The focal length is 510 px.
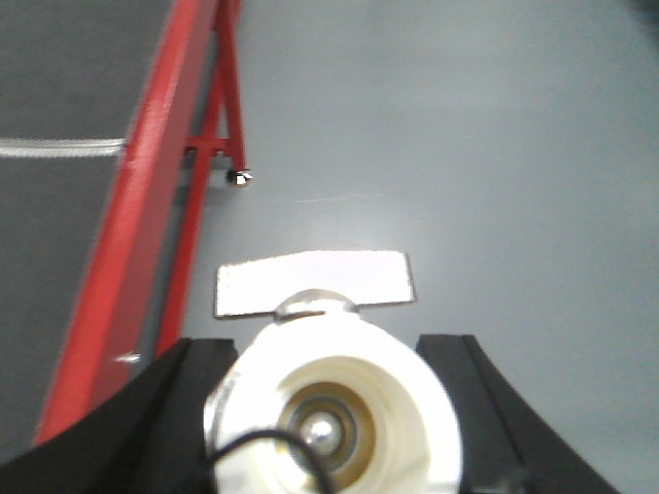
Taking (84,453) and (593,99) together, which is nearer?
(84,453)

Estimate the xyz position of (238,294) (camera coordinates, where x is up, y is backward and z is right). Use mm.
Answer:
(-20, -143, -22)

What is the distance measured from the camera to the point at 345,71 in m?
1.883

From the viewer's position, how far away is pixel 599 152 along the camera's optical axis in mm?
1736

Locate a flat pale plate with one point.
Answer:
(314,283)

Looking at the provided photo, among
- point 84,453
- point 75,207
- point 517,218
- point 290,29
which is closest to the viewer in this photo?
point 84,453

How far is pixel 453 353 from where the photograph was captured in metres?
0.113

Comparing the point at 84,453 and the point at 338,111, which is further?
the point at 338,111

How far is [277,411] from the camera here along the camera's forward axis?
0.102m

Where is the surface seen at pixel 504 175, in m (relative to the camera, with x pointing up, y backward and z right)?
(0.152, -1.587, 0.579)

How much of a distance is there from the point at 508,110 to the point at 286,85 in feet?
2.593

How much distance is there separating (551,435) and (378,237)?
1.421m

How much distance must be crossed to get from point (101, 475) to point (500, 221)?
156.4cm

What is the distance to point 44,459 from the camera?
0.076 m

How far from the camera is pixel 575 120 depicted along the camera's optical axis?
1804 millimetres

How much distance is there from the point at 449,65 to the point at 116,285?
1736 millimetres

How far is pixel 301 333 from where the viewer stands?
0.110 meters

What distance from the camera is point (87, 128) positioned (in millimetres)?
605
